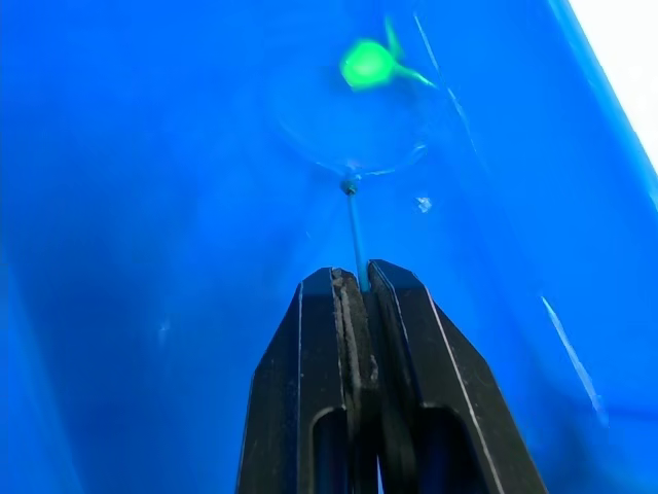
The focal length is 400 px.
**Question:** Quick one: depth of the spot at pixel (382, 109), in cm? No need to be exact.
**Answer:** around 17 cm

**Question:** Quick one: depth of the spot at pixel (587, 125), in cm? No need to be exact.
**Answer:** around 12 cm

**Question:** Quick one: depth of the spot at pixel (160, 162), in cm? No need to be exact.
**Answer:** around 15 cm

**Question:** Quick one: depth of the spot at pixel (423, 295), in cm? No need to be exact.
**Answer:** around 7 cm

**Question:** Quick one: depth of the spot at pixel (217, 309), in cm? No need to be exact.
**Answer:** around 14 cm

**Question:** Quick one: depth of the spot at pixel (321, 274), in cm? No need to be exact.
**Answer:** around 8 cm

